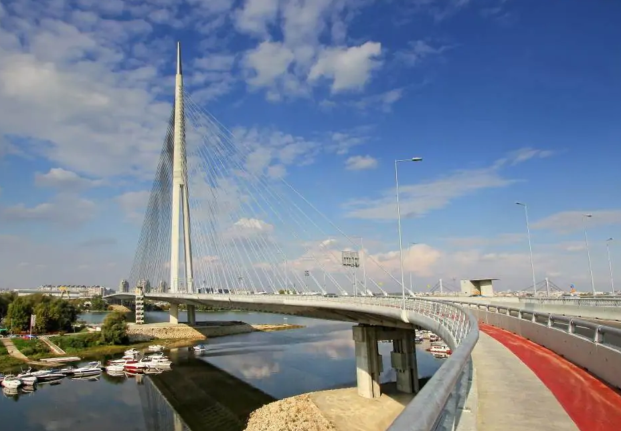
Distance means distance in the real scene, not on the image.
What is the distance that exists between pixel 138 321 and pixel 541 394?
245 ft

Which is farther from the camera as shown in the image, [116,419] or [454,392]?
[116,419]

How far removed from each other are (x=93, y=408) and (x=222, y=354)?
22047mm

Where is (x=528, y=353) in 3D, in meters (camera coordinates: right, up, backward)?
(5.53, -3.52, -10.62)

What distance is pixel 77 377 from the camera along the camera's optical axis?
131ft

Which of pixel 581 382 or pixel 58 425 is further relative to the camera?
pixel 58 425

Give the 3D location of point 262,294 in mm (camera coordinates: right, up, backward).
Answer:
(-4734, -7836, -41254)

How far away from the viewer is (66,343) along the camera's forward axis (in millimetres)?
52907

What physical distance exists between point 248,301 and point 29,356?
2935cm

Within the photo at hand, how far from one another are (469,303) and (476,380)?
69.1 feet

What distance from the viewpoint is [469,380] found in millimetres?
5352

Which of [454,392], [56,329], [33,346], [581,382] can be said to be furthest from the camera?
[56,329]

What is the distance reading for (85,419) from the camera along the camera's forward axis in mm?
27609

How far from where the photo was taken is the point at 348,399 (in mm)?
27695

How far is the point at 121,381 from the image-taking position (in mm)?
39011

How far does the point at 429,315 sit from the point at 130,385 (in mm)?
31517

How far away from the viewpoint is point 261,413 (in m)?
26.2

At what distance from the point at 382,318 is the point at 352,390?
308 inches

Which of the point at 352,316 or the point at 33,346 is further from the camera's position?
the point at 33,346

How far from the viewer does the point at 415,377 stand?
3016cm

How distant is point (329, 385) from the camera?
109 feet

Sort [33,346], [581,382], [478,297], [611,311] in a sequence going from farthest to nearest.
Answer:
[33,346], [478,297], [611,311], [581,382]

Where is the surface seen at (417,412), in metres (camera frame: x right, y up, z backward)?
(0.55, -1.01, -2.13)
